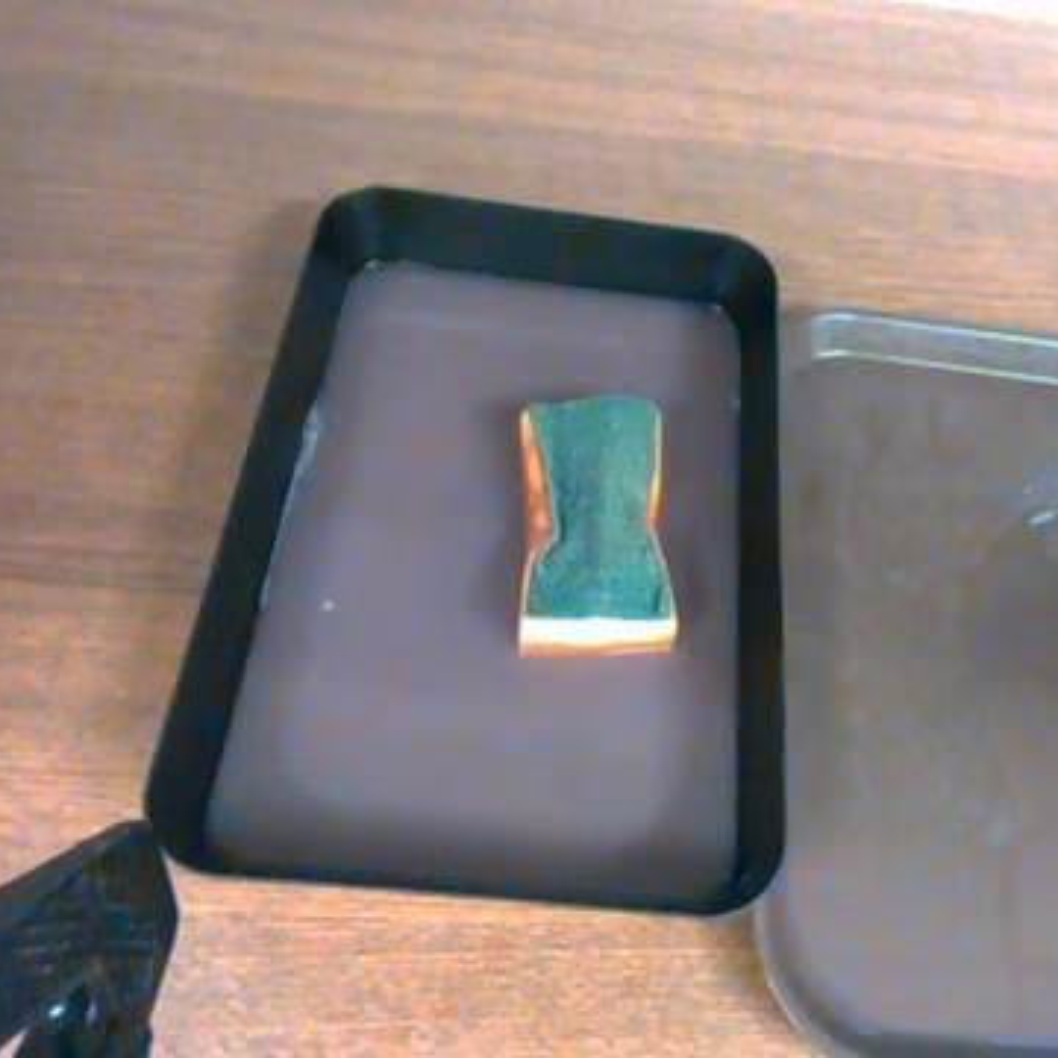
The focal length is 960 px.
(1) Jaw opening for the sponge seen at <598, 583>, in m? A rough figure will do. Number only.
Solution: 0.05
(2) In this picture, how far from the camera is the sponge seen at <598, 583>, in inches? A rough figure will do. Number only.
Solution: 13
